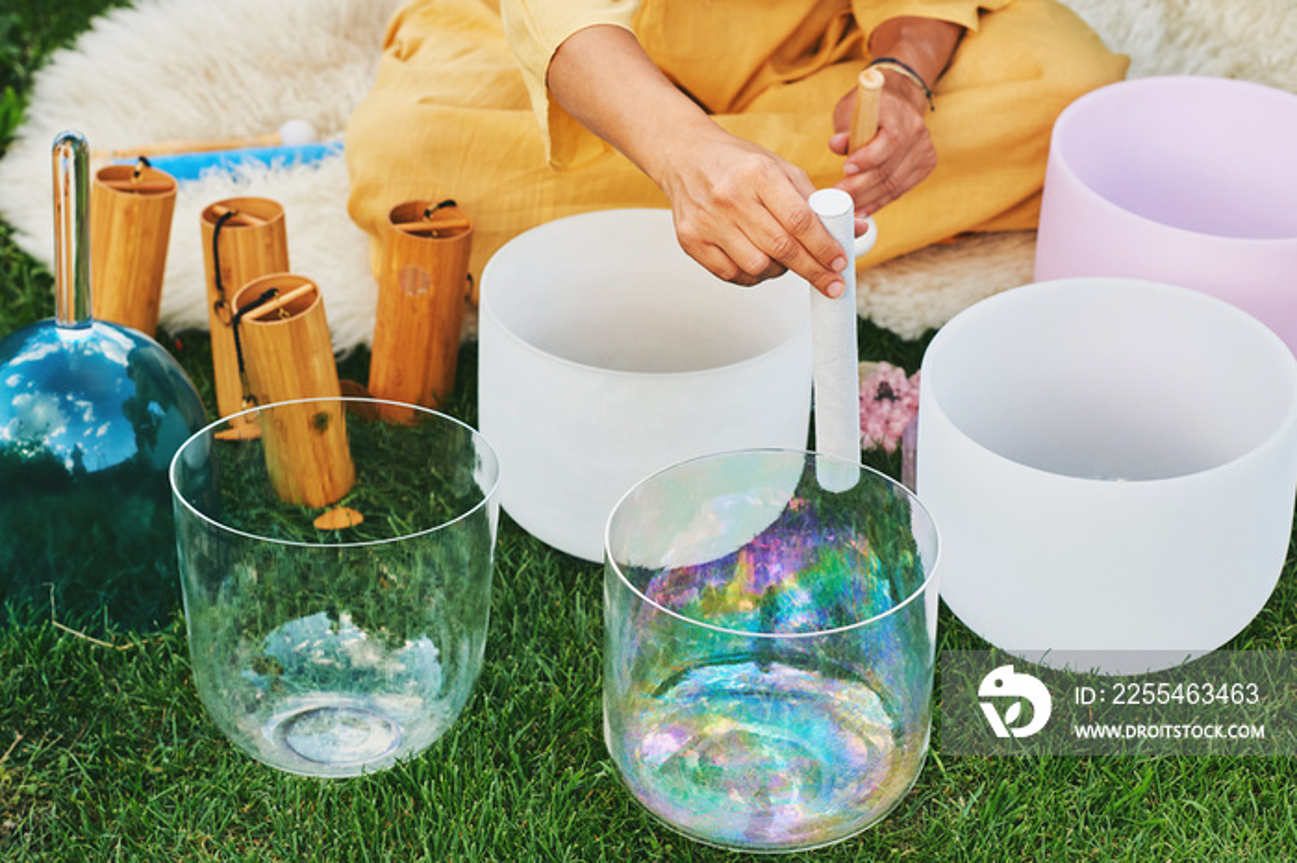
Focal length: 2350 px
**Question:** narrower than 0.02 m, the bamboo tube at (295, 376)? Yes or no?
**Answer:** No

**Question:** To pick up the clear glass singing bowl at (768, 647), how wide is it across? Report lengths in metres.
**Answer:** Roughly 0.2 m

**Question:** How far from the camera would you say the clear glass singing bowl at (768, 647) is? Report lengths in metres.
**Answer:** Roughly 1.3 m

